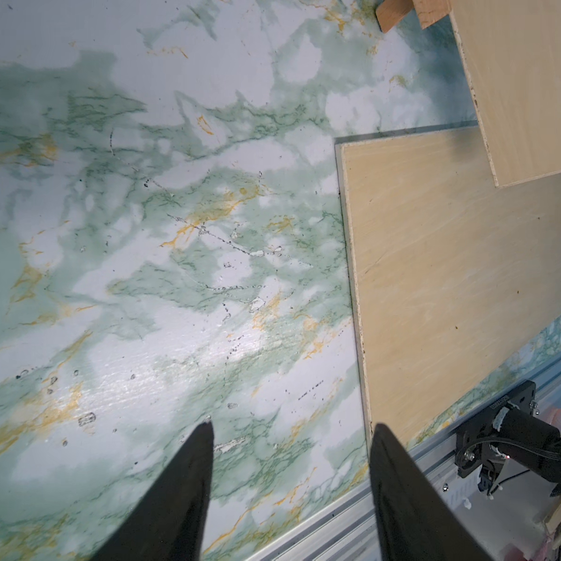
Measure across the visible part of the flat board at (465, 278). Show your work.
True size ≈ 30.4 cm
Opposite edges: (450, 129), (477, 384)
Apparent size = √((477 − 450)² + (384 − 129)²) = 256 px
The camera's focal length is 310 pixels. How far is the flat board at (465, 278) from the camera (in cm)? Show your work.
Depth = focal length × true size / apparent size = 310 × 30.4 / 256 = 36.8 cm
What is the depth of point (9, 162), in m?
0.153
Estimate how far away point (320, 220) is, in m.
0.254
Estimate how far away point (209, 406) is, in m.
0.226
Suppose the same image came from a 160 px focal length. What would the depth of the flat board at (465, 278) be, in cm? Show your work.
Depth = focal length × true size / apparent size = 160 × 30.4 / 256 = 19.0 cm
